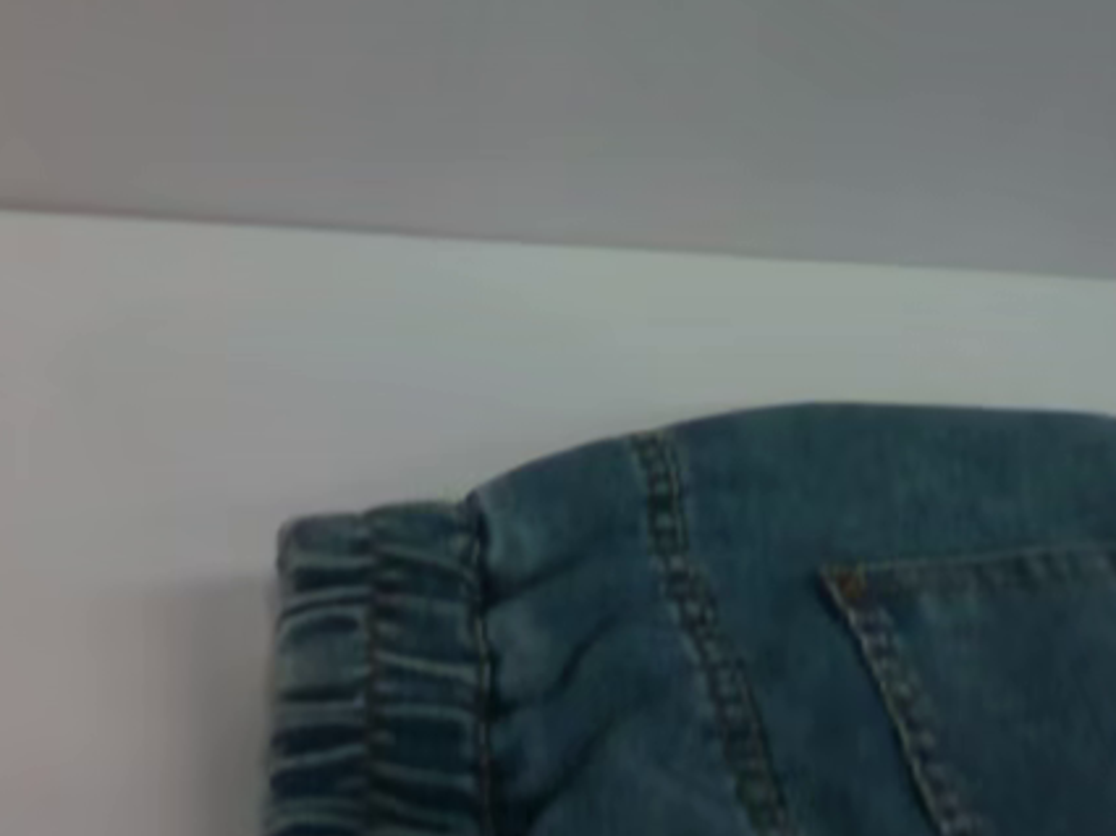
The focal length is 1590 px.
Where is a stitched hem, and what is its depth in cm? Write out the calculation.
Location: (381, 646)
Edges: (276, 677), (488, 677)
Size in the image = 488 − 276 = 212 px
True size ≈ 4.1 cm
Depth = focal length × true size ÷ size in the image = 1590 × 4.1 ÷ 212 = 30.7 cm
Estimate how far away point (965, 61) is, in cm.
44.3
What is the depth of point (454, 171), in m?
0.447
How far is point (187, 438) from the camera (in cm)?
38.0
